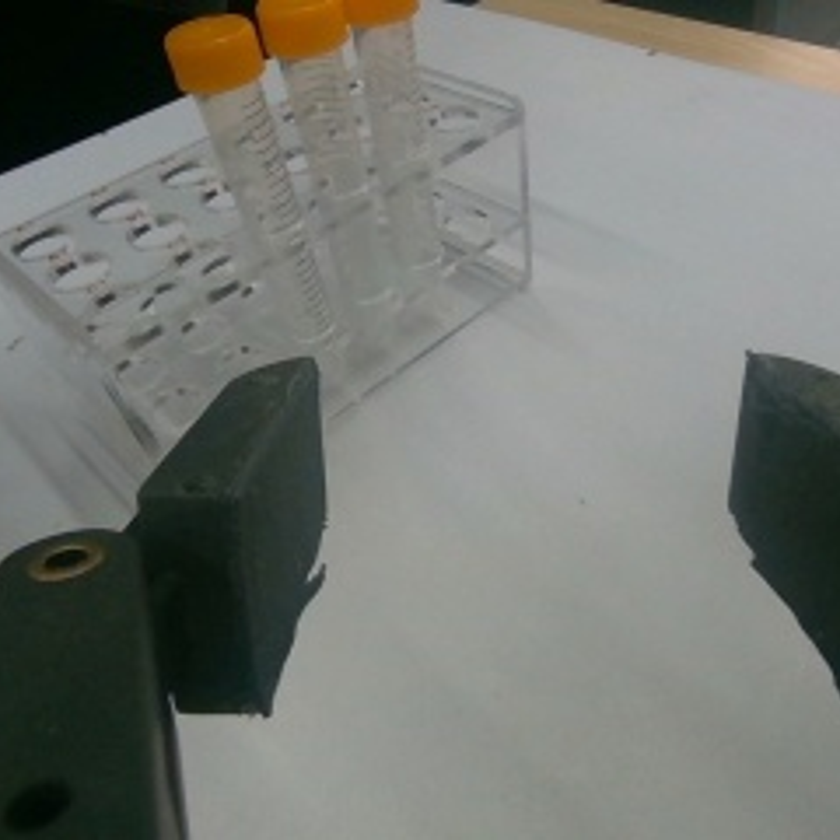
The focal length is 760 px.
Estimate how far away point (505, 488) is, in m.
0.228
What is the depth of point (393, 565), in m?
0.213
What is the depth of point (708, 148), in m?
0.357
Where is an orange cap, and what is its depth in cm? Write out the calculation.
Pixel: (215, 57)
Endpoints: (172, 68), (258, 39)
Apparent span = sqrt((258 - 172)**2 + (68 - 39)**2) = 91 px
Actual span ~ 2.1 cm
Depth = focal length * actual span / apparent span = 760 * 2.1 / 91 = 17.5 cm
